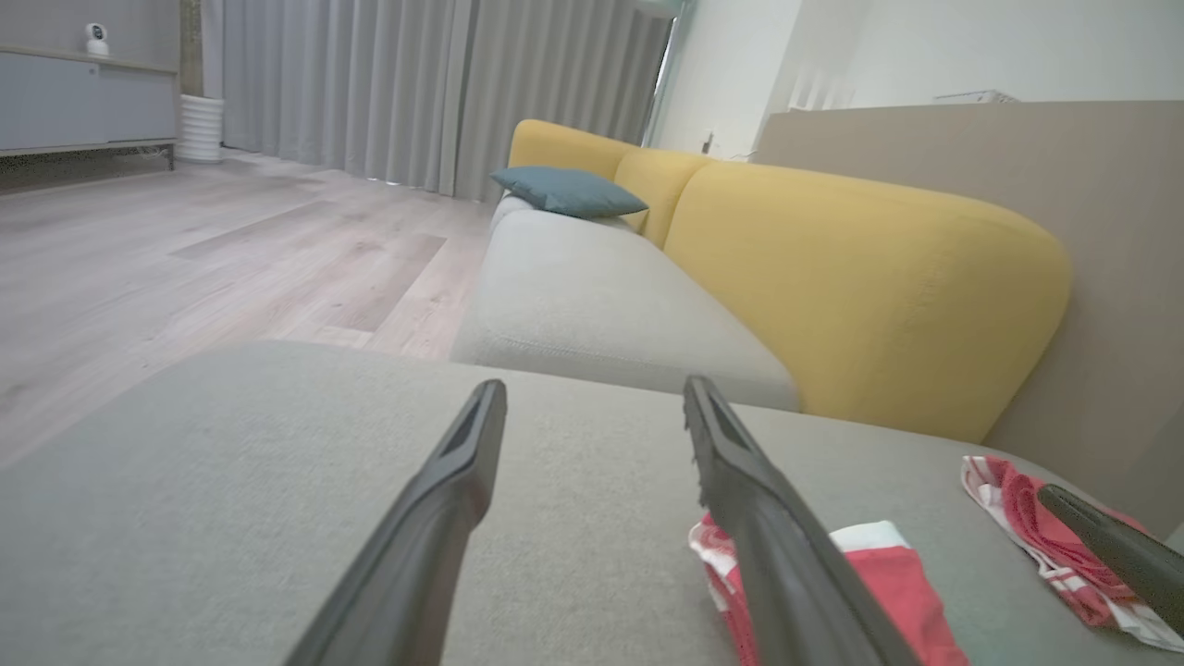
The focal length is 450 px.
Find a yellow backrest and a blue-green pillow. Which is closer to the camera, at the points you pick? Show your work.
Yellow backrest: pixel (894, 283), depth ≈ 66.5 cm
Blue-green pillow: pixel (573, 192), depth ≈ 168.8 cm
Compare the depths: 66.5 < 168.8
Closer: yellow backrest
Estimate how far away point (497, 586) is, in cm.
24.2
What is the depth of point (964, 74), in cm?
122.8
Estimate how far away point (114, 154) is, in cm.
226.7
